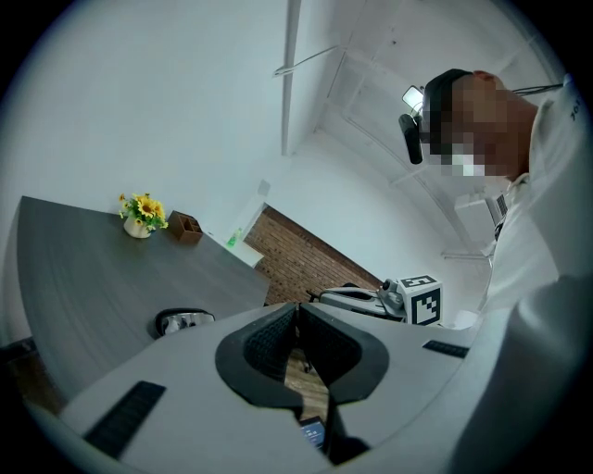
<question>Find out if the point at (227, 135) is farther than 2 meters from the camera
Return a boolean.</question>
<answer>False</answer>
<question>Need depth of the point at (265, 181) from the camera. Measure in m. Number only.</question>
<answer>1.83</answer>
<question>Say how far the point at (216, 278) is from the point at (265, 181). Measure in m. Number only.</question>
<answer>1.53</answer>
<question>the depth at the point at (337, 167) (m)? Number only.</question>
<answer>2.13</answer>
<question>How far from the point at (337, 167) is the point at (344, 193) (m)? Number only.</question>
<answer>0.47</answer>
<question>Give the 3D distance separating the point at (359, 235) and the point at (283, 163). Measure in m. Number only.</question>
<answer>1.62</answer>
<question>Do you think the point at (359, 235) or the point at (216, 278) is closer to the camera?</question>
<answer>point at (216, 278)</answer>
